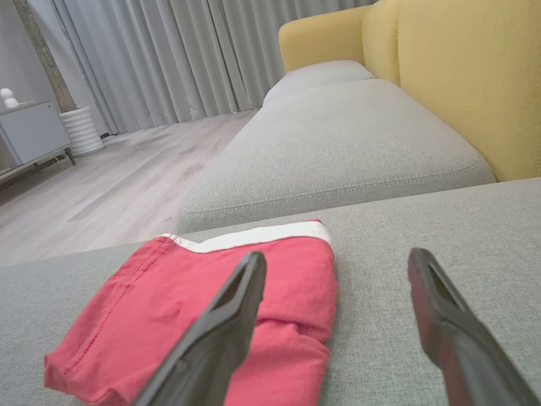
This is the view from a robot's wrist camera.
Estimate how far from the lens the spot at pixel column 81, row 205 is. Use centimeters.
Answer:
About 198.5 cm from the camera.
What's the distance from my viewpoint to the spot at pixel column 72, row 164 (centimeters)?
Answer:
Roughly 302.2 cm.
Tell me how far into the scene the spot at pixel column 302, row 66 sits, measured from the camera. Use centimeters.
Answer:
267.5 cm, roughly.
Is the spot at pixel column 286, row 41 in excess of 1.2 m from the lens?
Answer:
Yes
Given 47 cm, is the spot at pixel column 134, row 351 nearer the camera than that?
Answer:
Yes
